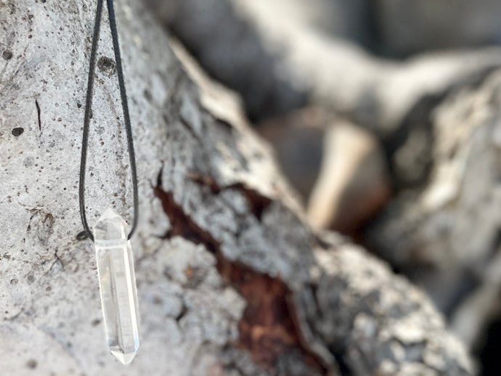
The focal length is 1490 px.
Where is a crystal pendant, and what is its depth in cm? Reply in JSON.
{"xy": [117, 285], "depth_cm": 41.3}
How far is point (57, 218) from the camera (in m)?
0.432
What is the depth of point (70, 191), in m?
0.429
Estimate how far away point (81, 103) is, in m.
0.425
